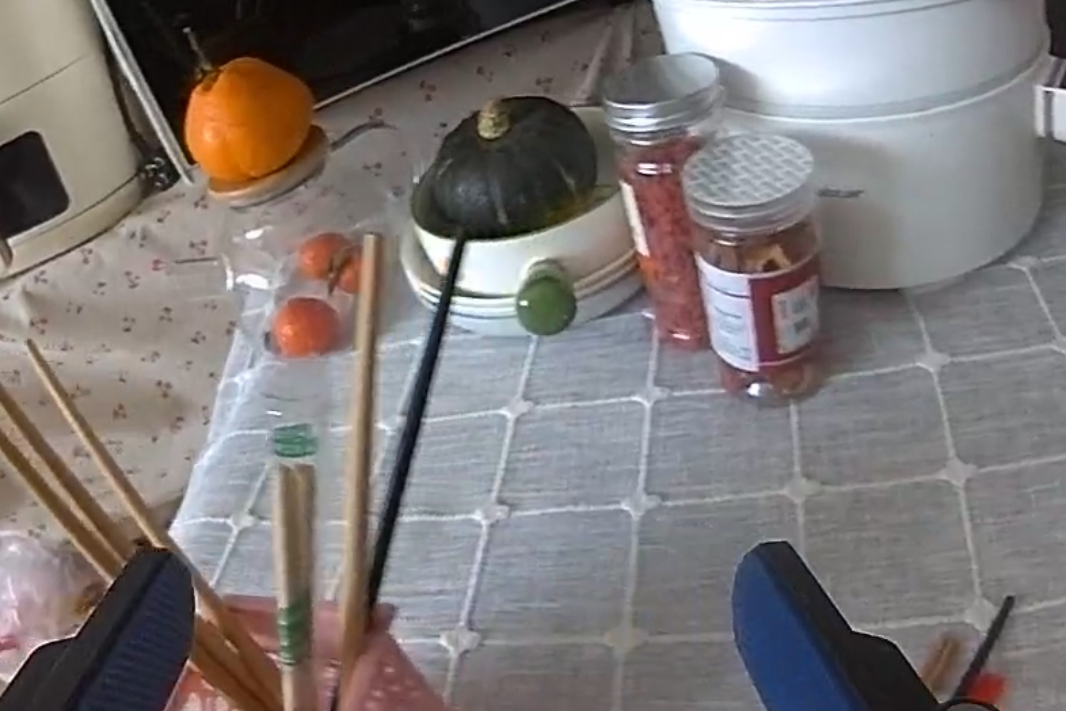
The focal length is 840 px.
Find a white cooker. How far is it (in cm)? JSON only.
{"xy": [871, 19], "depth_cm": 30.9}
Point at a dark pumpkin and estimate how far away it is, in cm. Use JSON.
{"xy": [517, 167], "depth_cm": 45.9}
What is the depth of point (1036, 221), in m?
0.41
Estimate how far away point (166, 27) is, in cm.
52.5
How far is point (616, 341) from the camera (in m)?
0.46
